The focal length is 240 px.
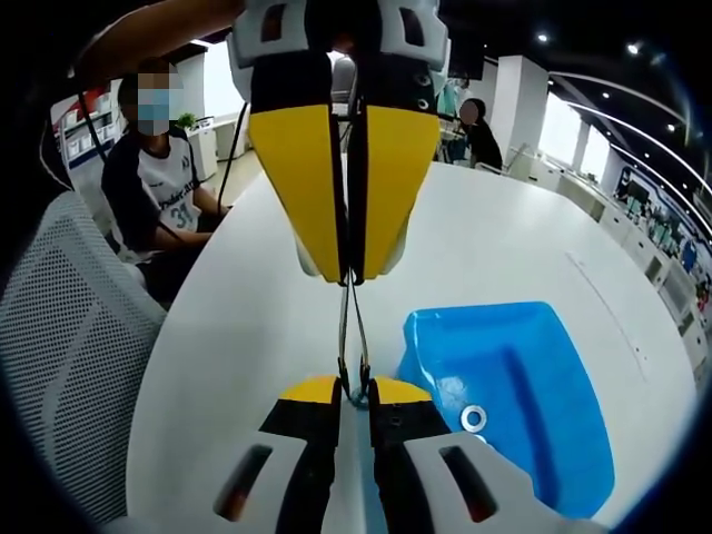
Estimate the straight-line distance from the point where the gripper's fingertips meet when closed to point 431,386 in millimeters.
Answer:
42

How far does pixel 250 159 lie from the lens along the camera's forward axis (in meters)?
3.319

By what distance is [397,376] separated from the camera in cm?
14.9

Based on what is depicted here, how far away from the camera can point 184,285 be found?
0.192 metres

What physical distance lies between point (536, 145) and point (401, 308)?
16.309ft

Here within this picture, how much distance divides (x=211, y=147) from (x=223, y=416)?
3739 mm

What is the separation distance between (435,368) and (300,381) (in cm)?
9.3

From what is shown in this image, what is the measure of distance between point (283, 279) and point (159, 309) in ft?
0.437

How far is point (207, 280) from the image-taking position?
20.1cm

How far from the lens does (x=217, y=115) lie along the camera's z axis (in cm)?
312.3

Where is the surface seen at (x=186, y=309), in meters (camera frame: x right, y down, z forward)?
(-0.158, 0.035, 0.171)

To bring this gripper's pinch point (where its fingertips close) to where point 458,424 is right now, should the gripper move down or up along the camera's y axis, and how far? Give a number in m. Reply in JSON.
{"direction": "down", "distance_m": 0.037}

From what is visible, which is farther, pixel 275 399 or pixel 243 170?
pixel 243 170

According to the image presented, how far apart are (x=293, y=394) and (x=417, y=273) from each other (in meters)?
0.179

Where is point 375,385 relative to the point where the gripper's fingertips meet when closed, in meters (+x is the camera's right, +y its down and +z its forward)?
(0.003, -0.012, -0.031)

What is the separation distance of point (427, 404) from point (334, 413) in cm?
3.5

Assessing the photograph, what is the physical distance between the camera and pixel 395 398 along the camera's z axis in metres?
0.083

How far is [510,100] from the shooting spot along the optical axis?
102.59 inches

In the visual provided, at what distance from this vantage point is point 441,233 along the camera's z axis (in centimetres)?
30.1

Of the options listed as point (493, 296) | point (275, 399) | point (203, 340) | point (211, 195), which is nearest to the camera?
point (275, 399)

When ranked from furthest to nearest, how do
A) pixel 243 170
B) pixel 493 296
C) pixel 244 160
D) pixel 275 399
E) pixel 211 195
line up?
1. pixel 244 160
2. pixel 243 170
3. pixel 211 195
4. pixel 493 296
5. pixel 275 399

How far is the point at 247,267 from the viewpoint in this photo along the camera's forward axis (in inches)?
8.69

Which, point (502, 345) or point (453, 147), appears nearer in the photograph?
point (502, 345)

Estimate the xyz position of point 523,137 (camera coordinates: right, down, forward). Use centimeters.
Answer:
(292.1, -240.0, 294.0)

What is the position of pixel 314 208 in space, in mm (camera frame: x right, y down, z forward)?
(-11, -16, 56)

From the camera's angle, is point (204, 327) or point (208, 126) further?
point (208, 126)

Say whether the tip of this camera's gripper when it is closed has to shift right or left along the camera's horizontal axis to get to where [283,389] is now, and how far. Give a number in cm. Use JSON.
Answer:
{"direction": "left", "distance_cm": 5.4}
